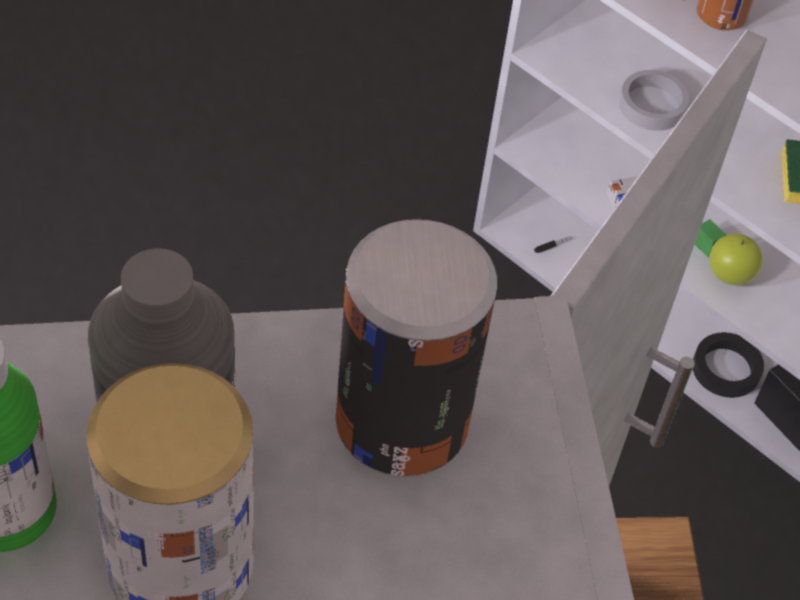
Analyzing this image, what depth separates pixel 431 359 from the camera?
68.5cm

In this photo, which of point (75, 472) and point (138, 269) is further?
point (75, 472)

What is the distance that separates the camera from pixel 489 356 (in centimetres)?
81.4

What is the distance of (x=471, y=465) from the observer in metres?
0.775

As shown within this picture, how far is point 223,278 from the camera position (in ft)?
8.241

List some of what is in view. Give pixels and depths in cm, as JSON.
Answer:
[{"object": "can", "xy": [412, 345], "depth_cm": 67.6}]

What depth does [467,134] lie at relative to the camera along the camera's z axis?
8.979ft

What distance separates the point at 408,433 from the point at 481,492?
0.191 ft

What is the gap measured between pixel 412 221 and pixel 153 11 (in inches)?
88.77

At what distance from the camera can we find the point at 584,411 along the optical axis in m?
0.798

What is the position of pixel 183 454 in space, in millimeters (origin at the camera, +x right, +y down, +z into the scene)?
(-85, 61, 625)

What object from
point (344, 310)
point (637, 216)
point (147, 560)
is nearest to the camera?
point (147, 560)

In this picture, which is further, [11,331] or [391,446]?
[11,331]

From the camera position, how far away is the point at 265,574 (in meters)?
0.731

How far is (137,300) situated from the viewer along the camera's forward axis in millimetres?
657

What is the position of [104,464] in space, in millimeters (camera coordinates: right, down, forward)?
(-116, 64, 621)

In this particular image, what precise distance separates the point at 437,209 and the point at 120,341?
1.970 meters

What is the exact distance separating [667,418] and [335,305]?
1302 millimetres
